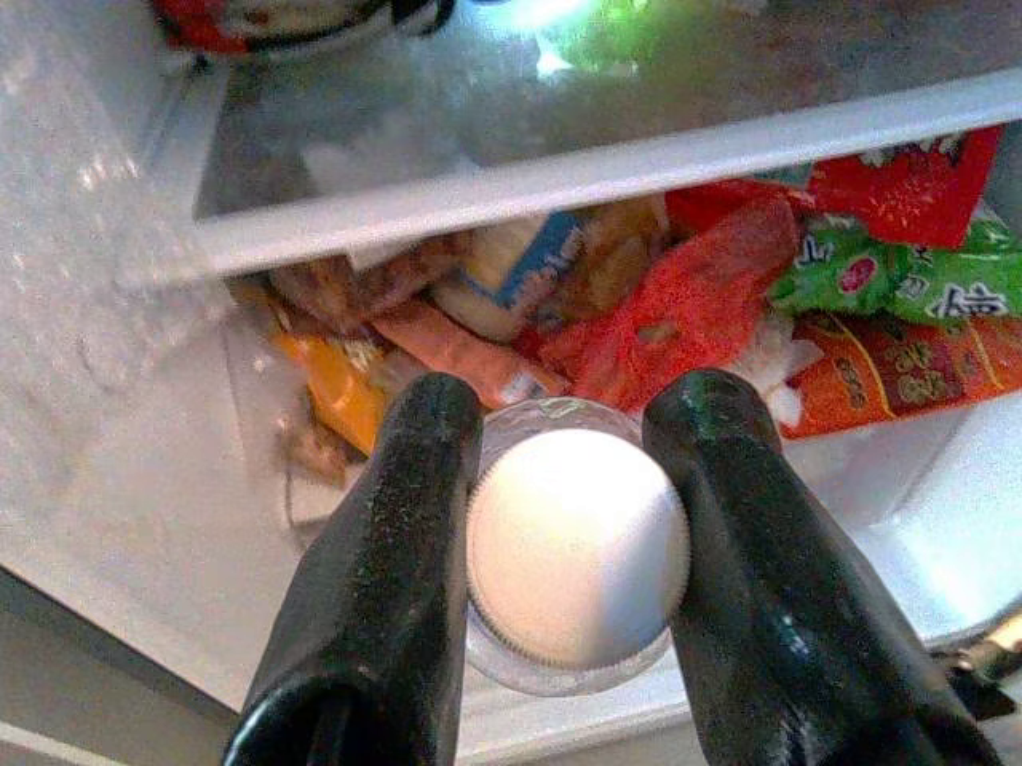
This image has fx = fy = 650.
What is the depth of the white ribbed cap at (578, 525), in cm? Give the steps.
Physical size ~ 2.8 cm
Edge pixels: (578, 430), (578, 669)
Size in the image = 669 - 430 = 239 px
Depth = focal length * physical size / size in the image = 650 * 2.8 / 239 = 7.6 cm
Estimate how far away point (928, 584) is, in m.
0.604
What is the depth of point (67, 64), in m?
0.242
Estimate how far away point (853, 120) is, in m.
0.300
